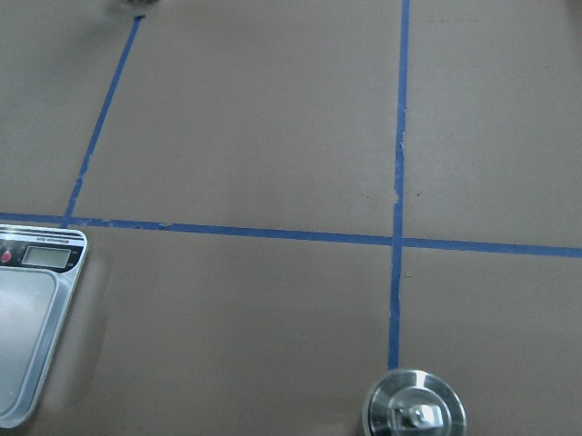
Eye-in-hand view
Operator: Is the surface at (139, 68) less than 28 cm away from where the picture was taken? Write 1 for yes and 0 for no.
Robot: 0
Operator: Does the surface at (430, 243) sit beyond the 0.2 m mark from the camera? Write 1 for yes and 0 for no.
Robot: 1
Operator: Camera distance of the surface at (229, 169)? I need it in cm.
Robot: 51.4 cm
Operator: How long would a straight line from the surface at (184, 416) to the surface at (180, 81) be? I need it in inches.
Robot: 16.7 in
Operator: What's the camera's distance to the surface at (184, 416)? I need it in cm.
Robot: 40.3 cm
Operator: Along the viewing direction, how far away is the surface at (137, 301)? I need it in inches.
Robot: 18.0 in
